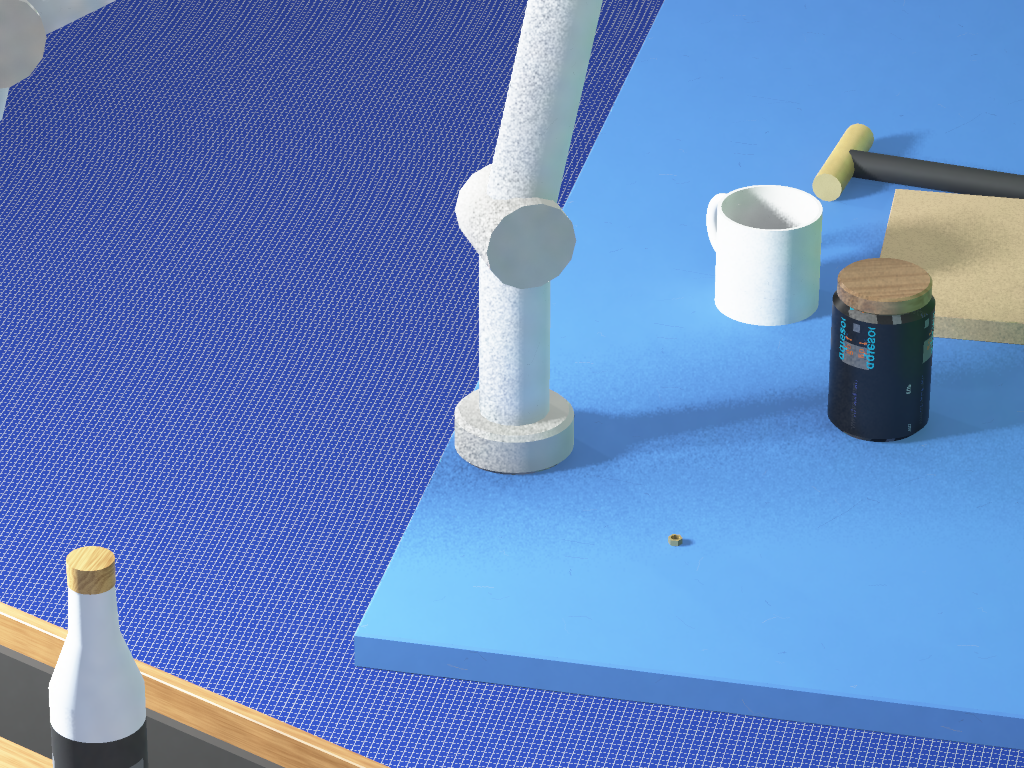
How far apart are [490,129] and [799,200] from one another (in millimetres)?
2060

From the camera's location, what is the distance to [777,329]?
3587mm

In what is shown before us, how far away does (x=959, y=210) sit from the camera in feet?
12.264

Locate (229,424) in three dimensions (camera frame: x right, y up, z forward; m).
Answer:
(-0.324, -0.046, 4.952)

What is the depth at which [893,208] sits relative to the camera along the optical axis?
374.1 centimetres

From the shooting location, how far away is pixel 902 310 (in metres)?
3.362

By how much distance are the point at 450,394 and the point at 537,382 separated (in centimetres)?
166.2

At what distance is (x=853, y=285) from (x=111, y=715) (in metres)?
0.912

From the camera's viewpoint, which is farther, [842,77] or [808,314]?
[842,77]

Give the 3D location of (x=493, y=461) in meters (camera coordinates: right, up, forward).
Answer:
(-0.014, -0.060, 3.364)

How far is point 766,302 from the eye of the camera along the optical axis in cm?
358.2

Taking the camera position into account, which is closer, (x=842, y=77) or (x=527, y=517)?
(x=527, y=517)

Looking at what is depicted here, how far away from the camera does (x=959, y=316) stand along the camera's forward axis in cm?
356.4

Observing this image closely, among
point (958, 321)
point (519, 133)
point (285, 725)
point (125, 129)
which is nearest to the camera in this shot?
point (285, 725)

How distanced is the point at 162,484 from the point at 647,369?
1.404 metres

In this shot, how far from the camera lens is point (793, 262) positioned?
3.569 metres

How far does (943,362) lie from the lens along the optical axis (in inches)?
139.27

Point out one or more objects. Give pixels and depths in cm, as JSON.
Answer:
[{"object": "hammer", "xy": [906, 171], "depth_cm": 381.1}]
